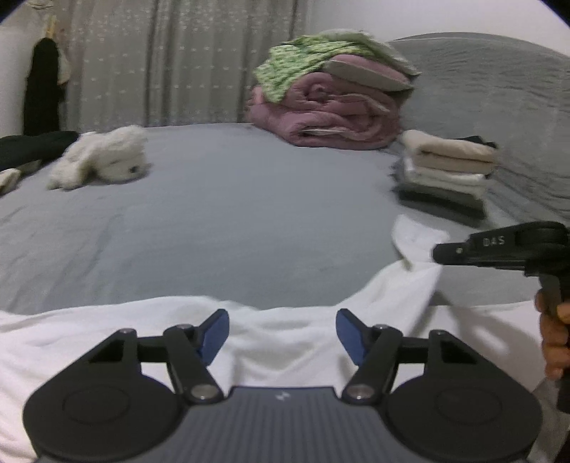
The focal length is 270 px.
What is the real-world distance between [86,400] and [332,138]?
1.019 meters

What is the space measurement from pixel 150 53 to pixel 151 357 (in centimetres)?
247.7

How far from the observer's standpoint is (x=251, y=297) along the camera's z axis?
233 mm

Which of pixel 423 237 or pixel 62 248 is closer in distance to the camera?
pixel 62 248

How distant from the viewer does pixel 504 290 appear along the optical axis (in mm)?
273

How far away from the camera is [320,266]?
0.285 metres

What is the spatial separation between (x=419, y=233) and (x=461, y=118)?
68.3 cm

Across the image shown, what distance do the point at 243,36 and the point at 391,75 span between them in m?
1.653

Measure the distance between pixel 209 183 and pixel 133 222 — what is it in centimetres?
18.8

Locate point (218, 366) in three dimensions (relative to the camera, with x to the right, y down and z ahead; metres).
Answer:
(-0.044, 0.079, 0.167)

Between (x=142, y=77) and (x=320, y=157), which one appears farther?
(x=142, y=77)

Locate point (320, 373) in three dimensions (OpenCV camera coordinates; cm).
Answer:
(2.6, 8.5, 17.2)

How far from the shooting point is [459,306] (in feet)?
0.798

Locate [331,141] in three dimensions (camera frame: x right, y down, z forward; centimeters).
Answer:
(18.2, -41.1, 92.7)

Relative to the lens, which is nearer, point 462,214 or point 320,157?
point 462,214

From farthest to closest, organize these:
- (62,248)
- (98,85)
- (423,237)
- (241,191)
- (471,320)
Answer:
(98,85) → (241,191) → (423,237) → (62,248) → (471,320)

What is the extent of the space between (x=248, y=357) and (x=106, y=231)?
0.262 m

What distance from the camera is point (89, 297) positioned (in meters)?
0.199

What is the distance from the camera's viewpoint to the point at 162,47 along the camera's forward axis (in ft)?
5.067

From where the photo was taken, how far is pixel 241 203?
16.09 inches

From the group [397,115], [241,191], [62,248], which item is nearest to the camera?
[62,248]

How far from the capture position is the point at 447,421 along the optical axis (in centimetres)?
4.3

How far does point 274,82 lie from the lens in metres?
0.944
